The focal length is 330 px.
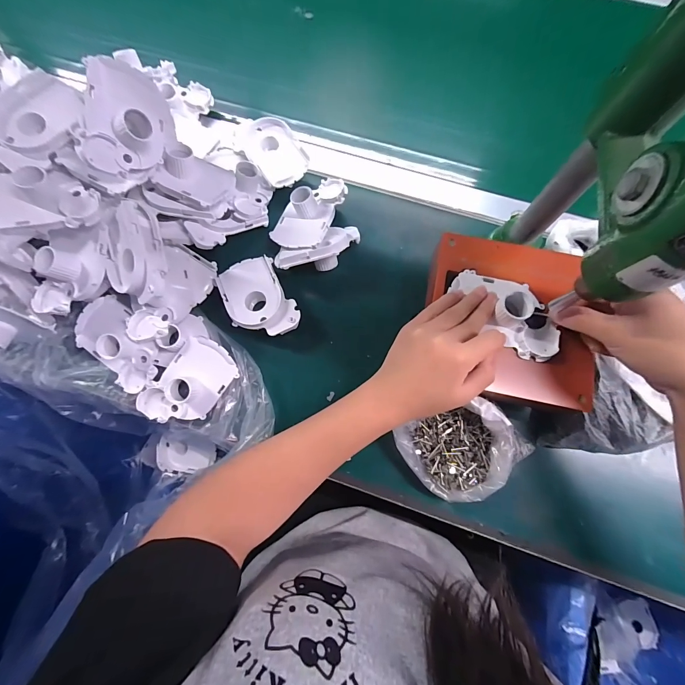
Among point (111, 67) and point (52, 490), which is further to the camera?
point (52, 490)

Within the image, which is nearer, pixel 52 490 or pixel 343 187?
pixel 343 187

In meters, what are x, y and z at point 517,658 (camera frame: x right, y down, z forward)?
(0.114, 0.207, 0.213)

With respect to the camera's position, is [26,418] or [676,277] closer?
[676,277]

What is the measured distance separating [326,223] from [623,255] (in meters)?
0.284

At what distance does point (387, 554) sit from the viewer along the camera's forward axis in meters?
0.352

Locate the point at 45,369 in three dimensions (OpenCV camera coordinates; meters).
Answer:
(-0.327, 0.030, 0.359)

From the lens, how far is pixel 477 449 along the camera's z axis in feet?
1.056

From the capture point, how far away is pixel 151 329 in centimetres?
34.5

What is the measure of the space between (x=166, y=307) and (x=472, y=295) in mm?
312

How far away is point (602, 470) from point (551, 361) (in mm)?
162

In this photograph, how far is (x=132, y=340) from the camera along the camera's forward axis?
34.1 cm

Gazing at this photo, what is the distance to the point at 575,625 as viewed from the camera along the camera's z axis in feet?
1.418

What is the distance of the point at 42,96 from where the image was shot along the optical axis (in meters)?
0.312

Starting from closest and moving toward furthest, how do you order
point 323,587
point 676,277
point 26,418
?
point 676,277 → point 323,587 → point 26,418

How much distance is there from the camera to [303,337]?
37.6 centimetres

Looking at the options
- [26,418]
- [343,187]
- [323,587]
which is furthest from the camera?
[26,418]

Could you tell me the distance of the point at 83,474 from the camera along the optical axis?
0.601 m

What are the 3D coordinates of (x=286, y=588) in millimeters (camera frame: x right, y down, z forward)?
(-42, 185, 244)

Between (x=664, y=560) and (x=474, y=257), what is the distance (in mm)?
339

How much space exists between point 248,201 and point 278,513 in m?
0.342

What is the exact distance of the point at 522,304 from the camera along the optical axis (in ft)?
0.939

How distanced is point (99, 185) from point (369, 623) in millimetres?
445
